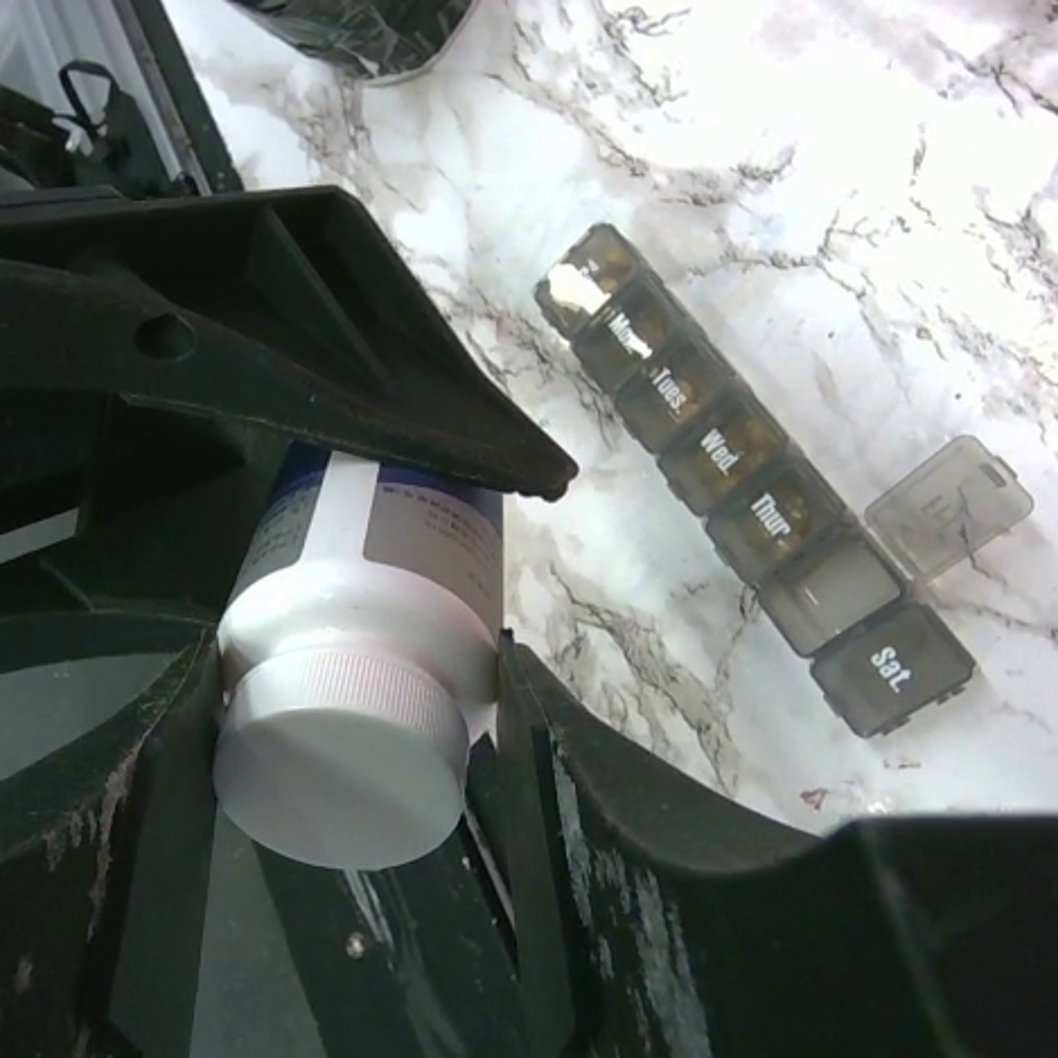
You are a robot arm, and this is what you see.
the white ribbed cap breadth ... 36mm.
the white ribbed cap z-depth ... 129mm.
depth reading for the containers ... 289mm.
